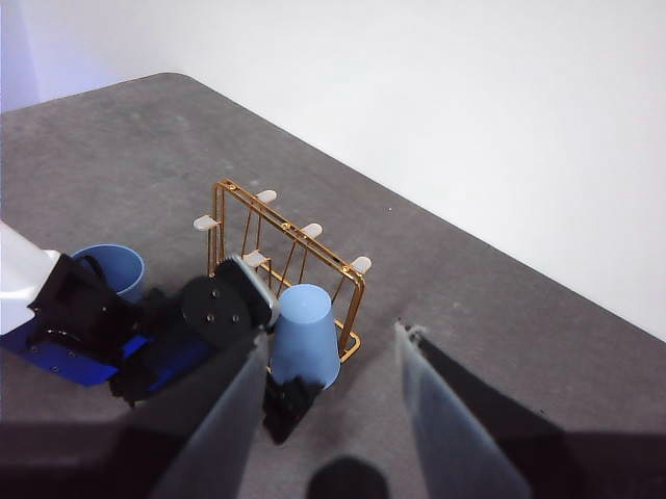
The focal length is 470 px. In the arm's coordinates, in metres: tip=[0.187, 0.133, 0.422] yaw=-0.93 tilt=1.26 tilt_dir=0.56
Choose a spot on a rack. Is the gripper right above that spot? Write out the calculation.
Rack: pixel (286, 225)
Where the gripper would land: below the picture
Error right in the picture ≈ -0.005 m
Error up in the picture ≈ 0.332 m
Picture right, in the arm's axes = (cos(yaw), sin(yaw)) = (cos(-0.93), sin(-0.93)) = (0.598, -0.802)
Picture up, in the arm's axes = (-sin(yaw), cos(yaw)) = (0.802, 0.598)
Move = error right × picture right + error up × picture up = -0.005 × (0.598, -0.802) + 0.332 × (0.802, 0.598) = (0.263, 0.203) m
Goal = tip + move = (0.187, 0.133) + (0.263, 0.203) = (0.450, 0.336) m
Distance to move = √(0.263² + 0.203²) = 0.332 m
Lined up (within 0.02 m)? 0.332 ≥ 0.02, so no
